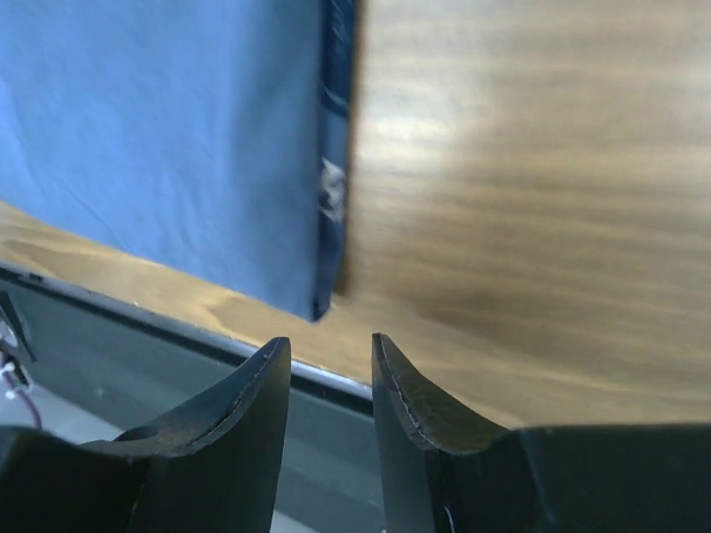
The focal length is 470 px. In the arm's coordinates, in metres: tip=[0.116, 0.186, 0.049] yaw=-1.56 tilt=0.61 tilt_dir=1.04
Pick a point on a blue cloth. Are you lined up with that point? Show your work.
Blue cloth: at (173, 132)
Going straight down, the gripper lands at: (372, 300)
Offset right in the image: about -0.063 m
Offset up in the image: about 0.058 m
Image right, in the arm's axes = (cos(yaw), sin(yaw)) = (cos(-1.56), sin(-1.56)) = (0.011, -1.000)
Image up, in the arm's axes = (-sin(yaw), cos(yaw)) = (1.000, 0.011)
Move = offset right * image right + offset up * image up = -0.063 * (0.011, -1.000) + 0.058 * (1.000, 0.011) = (0.057, 0.064) m
Target = tip + move = (0.116, 0.186) + (0.057, 0.064) = (0.173, 0.250) m
Distance to move = sqrt(0.057^2 + 0.064^2) = 0.086 m
Lined up (within 0.02 m)? 0.086 >= 0.02, so no
